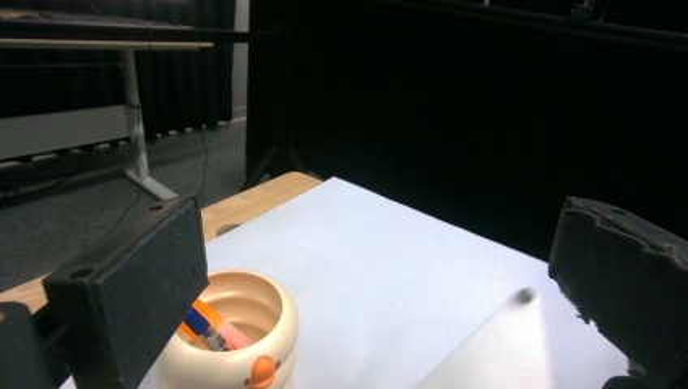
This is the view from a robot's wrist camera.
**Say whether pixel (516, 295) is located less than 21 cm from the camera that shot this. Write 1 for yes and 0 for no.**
0

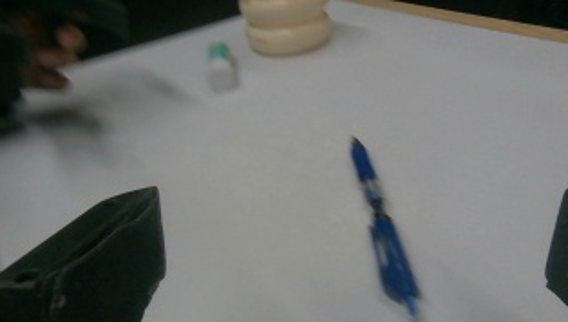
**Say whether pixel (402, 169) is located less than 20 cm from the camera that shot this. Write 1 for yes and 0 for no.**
0

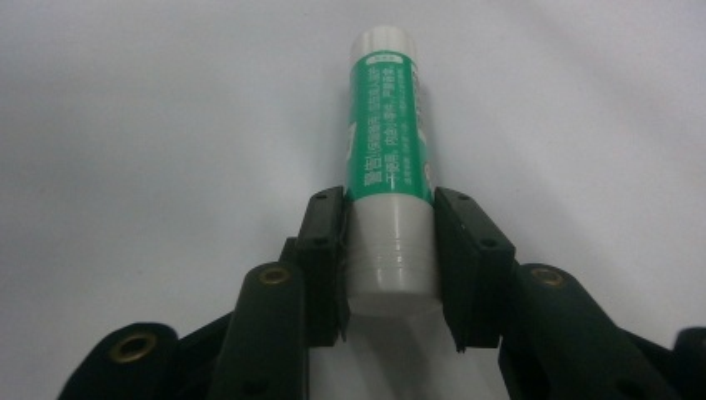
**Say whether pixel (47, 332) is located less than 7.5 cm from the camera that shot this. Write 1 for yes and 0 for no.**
0

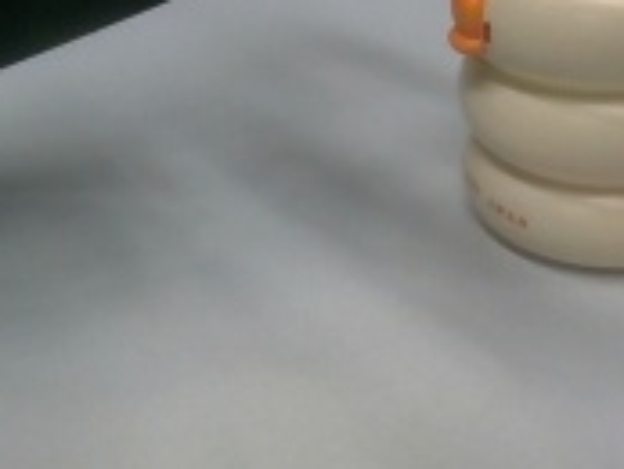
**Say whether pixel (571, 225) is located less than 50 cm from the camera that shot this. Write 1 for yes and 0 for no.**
1

